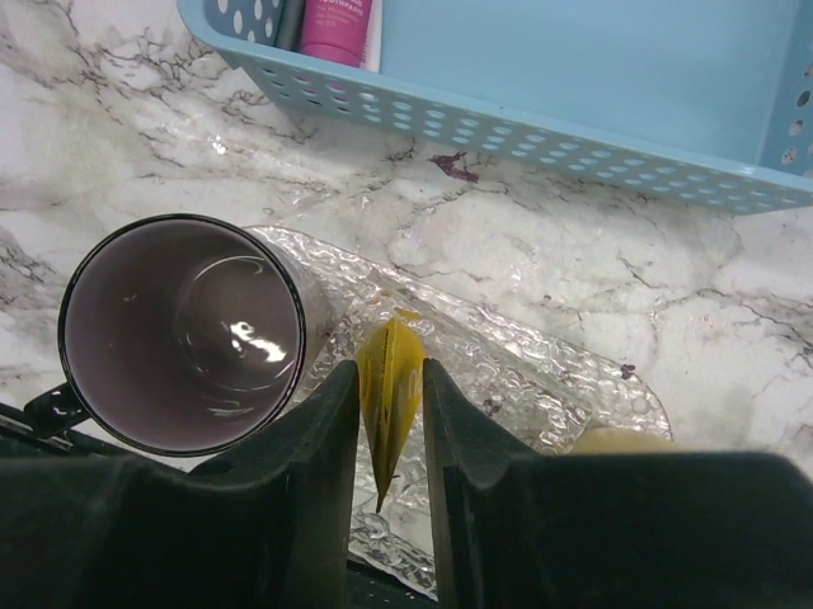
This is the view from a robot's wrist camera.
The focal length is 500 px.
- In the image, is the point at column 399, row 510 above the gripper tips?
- No.
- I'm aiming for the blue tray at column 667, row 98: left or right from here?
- From what I can see, right.
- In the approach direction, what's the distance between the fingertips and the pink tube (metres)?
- 0.168 m from the fingertips.
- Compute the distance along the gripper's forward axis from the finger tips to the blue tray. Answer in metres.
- 0.178 m more.
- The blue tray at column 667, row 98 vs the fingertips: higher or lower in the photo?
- In the photo, the blue tray at column 667, row 98 appears higher than the fingertips.
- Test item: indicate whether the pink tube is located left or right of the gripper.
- It's left for the pink tube.
